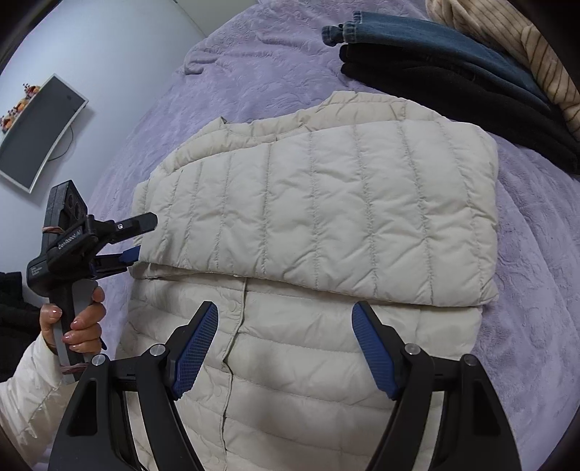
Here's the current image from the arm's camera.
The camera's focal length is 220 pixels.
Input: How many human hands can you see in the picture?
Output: One hand
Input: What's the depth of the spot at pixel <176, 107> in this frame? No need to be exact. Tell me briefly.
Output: Roughly 54 cm from the viewpoint.
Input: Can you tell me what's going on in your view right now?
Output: A cream quilted jacket is being folded on a purple bed, with a hand-held black gripper at the left and other folded clothes at the top right.
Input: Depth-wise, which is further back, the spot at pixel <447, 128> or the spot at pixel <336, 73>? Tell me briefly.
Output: The spot at pixel <336, 73>, by depth.
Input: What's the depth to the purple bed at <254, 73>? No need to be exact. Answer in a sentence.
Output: The depth is 39 cm.
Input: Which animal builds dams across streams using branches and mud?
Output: A beaver
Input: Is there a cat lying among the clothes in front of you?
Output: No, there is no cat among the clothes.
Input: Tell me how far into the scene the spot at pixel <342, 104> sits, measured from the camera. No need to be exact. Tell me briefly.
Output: Roughly 21 cm from the viewpoint.
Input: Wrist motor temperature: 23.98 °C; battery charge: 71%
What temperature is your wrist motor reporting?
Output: My wrist motor is reporting 23.98 °C.
